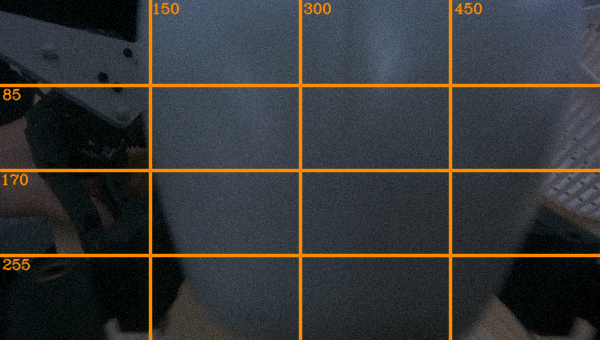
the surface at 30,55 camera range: 12.9 cm.
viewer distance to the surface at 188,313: 19.7 cm.
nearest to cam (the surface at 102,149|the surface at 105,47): The surface at 105,47.
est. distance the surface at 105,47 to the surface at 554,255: 18.8 cm.
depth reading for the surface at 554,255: 6.3 cm.
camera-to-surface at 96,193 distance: 18.3 cm.
